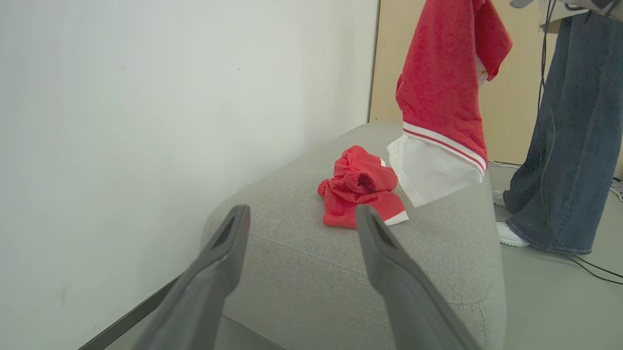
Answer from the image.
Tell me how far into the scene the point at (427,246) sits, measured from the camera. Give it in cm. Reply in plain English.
The point at (427,246) appears at a camera distance of 39.5 cm.
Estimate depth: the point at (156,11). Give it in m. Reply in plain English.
The depth of the point at (156,11) is 0.550 m.
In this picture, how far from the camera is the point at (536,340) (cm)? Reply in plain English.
The range from the camera to the point at (536,340) is 61.6 cm.
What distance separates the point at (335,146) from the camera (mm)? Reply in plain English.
The estimated depth of the point at (335,146) from the camera is 804 mm.
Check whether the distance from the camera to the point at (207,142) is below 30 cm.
no
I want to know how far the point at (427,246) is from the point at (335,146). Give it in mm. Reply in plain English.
From the point at (427,246) to the point at (335,146) it is 461 mm.
